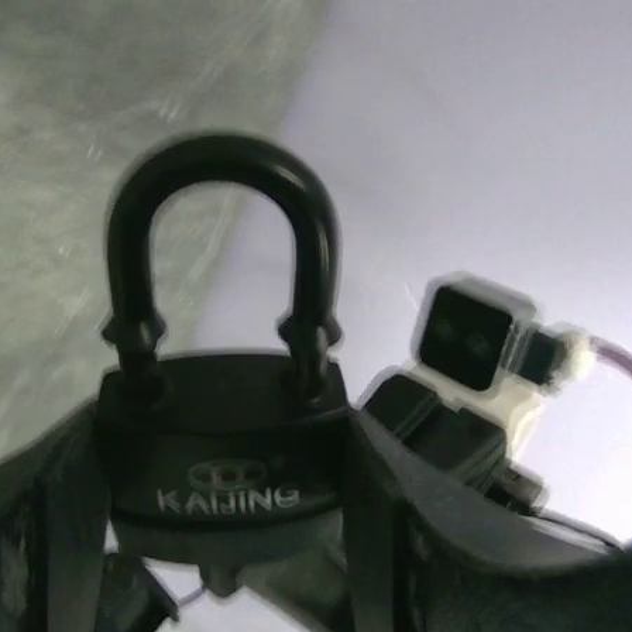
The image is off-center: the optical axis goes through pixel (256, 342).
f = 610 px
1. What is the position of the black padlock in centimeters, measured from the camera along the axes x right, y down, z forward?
(-0.7, 1.6, 11.9)
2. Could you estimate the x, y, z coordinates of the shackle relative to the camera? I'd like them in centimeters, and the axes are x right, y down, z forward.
(-0.4, -2.9, 9.6)
